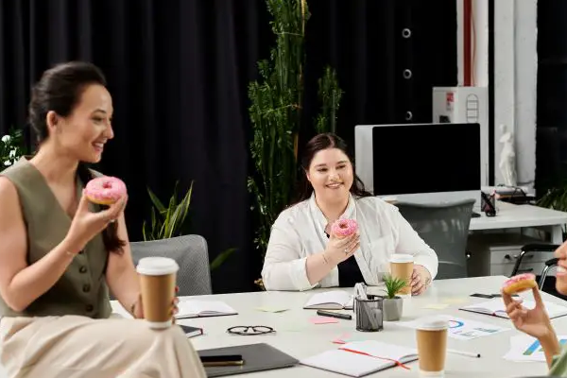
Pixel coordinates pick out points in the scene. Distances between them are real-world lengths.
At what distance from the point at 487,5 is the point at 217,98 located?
1.65 m

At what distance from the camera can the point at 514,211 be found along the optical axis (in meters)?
5.52

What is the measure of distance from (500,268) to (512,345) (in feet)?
8.40

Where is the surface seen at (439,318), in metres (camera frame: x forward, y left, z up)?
(2.49, -0.38, -0.31)

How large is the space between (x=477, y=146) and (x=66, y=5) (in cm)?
228

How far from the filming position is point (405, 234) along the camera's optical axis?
378 cm

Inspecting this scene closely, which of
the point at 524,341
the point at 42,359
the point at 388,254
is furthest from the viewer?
the point at 388,254

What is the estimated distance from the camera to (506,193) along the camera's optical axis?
5.82 metres

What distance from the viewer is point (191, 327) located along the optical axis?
9.67 feet

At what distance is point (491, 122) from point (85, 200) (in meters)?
4.24

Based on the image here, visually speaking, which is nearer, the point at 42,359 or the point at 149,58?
the point at 42,359

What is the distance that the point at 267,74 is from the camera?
5612mm

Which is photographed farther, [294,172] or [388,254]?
[294,172]

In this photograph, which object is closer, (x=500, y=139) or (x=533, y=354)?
(x=533, y=354)

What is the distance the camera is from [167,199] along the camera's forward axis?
5820 mm

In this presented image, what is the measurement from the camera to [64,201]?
99.8 inches

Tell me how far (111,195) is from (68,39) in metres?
3.39

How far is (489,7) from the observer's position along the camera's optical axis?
6037 mm

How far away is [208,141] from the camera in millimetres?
5808

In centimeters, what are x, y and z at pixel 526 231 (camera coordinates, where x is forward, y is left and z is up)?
(572, -134, -23)

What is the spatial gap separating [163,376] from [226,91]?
3.71 meters

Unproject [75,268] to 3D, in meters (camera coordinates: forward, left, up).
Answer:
(2.47, 0.49, -0.19)

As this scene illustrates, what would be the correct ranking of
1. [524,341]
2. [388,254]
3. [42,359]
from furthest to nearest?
[388,254] → [524,341] → [42,359]
